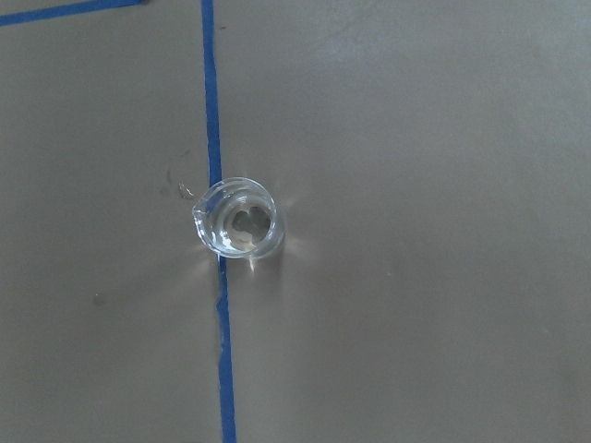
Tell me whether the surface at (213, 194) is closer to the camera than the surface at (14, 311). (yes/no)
yes
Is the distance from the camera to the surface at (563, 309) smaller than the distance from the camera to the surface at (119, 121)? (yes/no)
yes
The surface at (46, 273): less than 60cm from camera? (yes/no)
yes
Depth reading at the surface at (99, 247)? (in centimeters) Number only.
33.0
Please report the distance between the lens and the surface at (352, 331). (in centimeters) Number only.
30.2
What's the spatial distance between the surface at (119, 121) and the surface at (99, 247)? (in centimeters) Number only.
10.2
